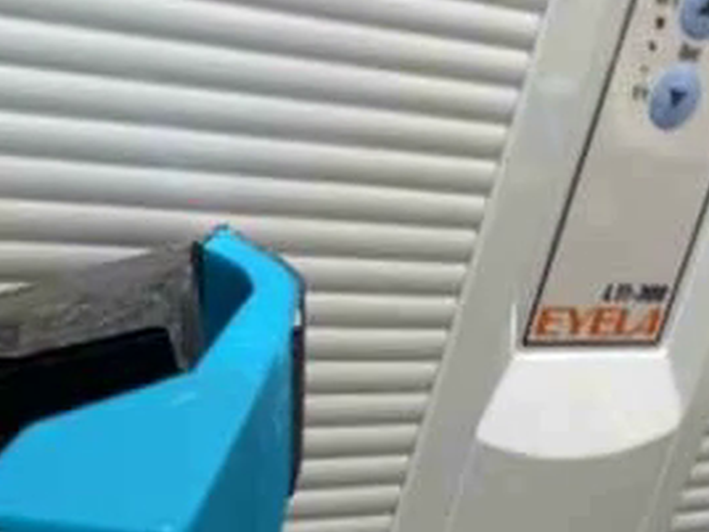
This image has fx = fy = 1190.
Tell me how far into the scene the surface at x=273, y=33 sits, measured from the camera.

0.178 metres

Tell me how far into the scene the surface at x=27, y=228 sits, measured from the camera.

0.174 metres

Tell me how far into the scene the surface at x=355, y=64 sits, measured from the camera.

0.187 metres

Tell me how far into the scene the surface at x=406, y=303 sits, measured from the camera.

0.214 metres

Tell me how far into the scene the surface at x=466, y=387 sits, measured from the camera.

0.229 metres

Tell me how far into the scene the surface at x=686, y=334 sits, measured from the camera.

0.253 metres

